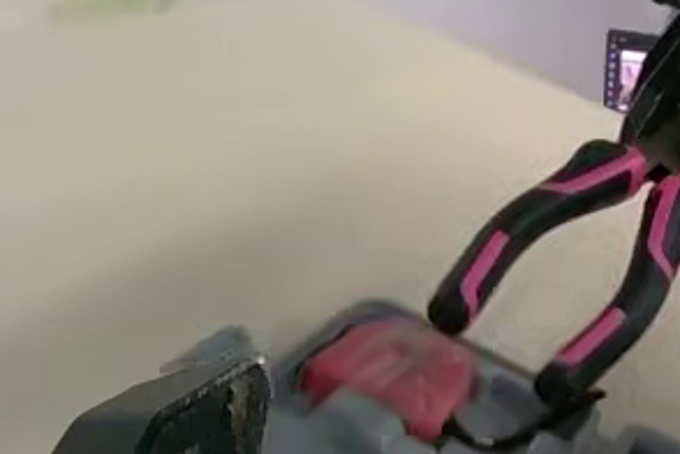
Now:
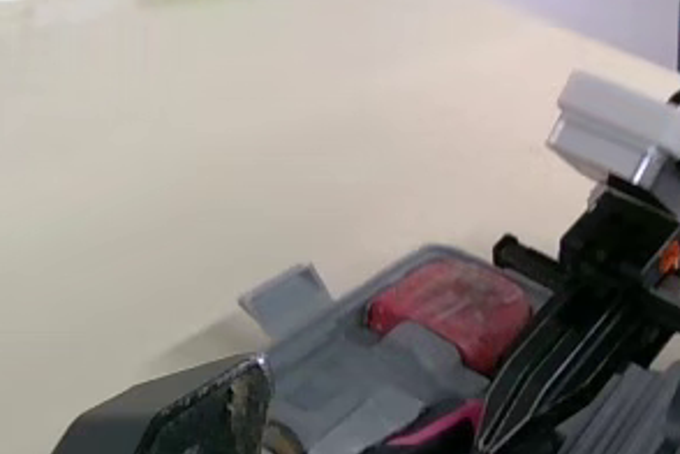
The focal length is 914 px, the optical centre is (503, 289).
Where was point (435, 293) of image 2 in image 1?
[374, 354]
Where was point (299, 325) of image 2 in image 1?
hidden
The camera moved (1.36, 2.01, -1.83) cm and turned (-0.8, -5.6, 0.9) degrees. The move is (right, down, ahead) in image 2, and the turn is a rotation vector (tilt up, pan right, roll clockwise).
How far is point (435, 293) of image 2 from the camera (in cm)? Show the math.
Same point in image 1: (374, 354)
Lens distortion: small
Corrected for the turn = (374, 354) rotated by (0.8, 5.6, -0.9) degrees = (465, 342)
Disparity in y = 342 − 293 = 49 px
Pixels from centre = 342 − 289 = 53 px
Depth = (focal length × move down − pixels from centre × move ahead) / disparity = (914 × 2.01 − 53 × (-1.83)) / 49 = (1837.14 − (-96.99)) / 49 = 1934.13 / 49 = 39.5 cm
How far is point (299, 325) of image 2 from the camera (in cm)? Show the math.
Same point in image 1: hidden, so can't triangulate
Depth by eye ≈ 34.4 cm
